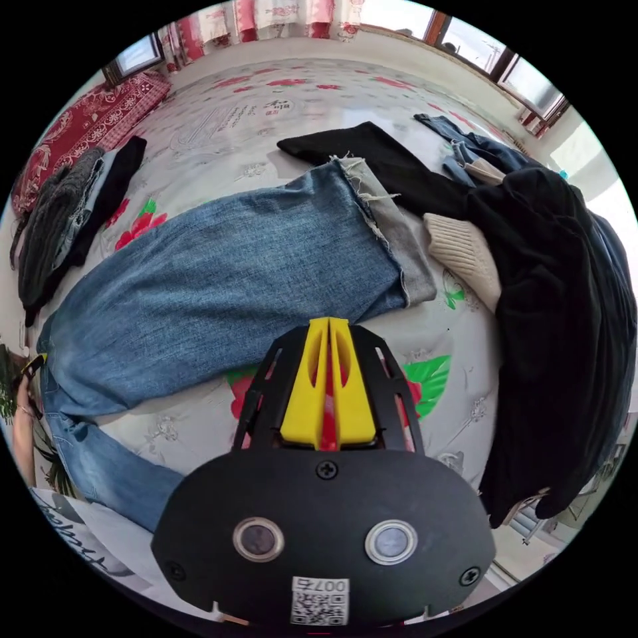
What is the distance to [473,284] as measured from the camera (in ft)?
0.801

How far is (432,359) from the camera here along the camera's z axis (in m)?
0.242

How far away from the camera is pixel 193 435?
0.721ft

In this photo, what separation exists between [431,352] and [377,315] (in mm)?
101

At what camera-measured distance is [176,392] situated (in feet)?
0.741

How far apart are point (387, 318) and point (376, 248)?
0.322 ft

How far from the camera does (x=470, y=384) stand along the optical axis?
0.779 ft

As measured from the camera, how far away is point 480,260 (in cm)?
22.9

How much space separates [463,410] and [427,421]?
7.4 centimetres

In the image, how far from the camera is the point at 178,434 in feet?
0.718

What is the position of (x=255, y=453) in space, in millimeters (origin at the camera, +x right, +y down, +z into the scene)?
(-20, 40, 48)

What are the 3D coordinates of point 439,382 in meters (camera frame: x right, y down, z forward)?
(0.179, 0.086, 0.237)

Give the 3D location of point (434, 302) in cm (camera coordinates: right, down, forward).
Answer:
(17.9, -3.4, 25.6)

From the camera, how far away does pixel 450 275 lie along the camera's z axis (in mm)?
264

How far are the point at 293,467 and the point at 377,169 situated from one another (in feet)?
1.398

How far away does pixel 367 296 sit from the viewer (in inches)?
9.22

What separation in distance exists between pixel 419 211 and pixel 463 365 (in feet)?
0.910

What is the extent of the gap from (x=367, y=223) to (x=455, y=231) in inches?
6.30
